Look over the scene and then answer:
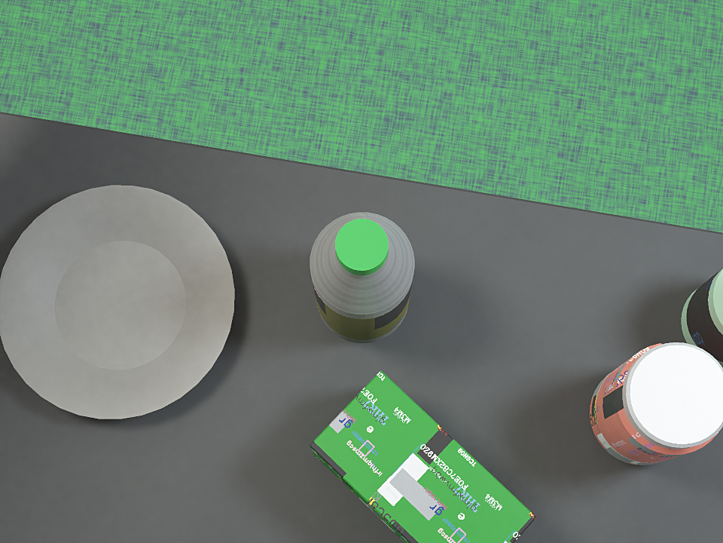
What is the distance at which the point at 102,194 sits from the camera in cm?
87.2

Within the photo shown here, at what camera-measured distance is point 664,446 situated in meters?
0.747

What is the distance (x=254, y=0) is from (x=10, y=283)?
953mm

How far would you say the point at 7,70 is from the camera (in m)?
1.713

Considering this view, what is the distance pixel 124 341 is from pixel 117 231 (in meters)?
0.076

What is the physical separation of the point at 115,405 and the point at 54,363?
0.170 ft

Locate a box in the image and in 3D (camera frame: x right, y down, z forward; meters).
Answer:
[416, 472], at (0.033, 0.121, 0.778)

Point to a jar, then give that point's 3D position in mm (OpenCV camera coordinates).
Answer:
[659,404], at (171, 76, 743)

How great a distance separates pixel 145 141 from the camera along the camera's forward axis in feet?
2.954

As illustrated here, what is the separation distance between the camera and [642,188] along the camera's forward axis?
1.674 meters

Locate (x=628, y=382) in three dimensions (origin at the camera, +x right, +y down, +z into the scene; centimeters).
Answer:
(15.4, 6.4, 74.7)

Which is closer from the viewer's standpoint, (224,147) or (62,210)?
(62,210)

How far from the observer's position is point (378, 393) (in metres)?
0.788

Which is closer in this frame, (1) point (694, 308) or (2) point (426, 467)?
(2) point (426, 467)

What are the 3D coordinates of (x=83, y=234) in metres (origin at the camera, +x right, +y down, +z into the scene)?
(-0.189, -0.025, 0.877)

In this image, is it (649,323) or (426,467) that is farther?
(649,323)

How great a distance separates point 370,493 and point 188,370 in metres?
0.156

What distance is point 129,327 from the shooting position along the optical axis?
86.8cm

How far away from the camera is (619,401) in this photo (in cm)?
76.1
